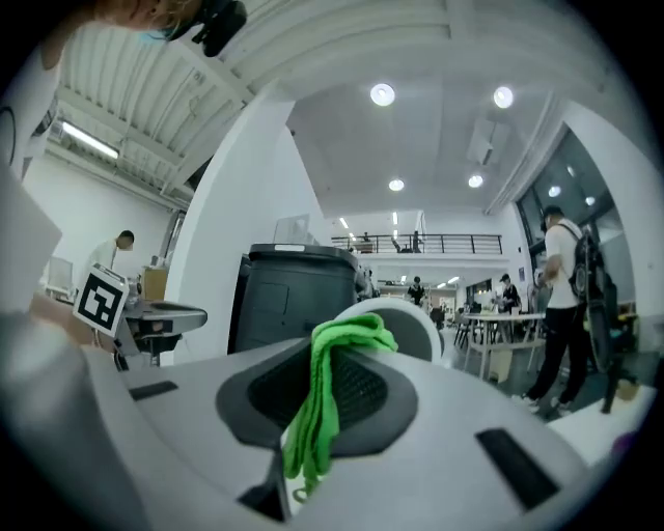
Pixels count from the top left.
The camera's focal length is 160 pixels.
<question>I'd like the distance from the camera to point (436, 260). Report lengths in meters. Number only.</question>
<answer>4.45</answer>
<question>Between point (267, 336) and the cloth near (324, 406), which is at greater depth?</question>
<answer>point (267, 336)</answer>
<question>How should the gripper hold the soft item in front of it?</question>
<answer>Pinch a fold firmly so it doesn't slip.</answer>
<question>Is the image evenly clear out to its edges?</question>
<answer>No, the corners are dark and the edges distorted.</answer>
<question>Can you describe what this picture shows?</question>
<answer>A fisheye view from a gripper in a large white indoor space, with a bright green cloth hanging in front, a dark bin behind it, and people working or standing around the room.</answer>
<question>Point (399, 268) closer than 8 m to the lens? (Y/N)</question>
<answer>Y.</answer>
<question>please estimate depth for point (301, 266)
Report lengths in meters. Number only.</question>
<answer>0.64</answer>
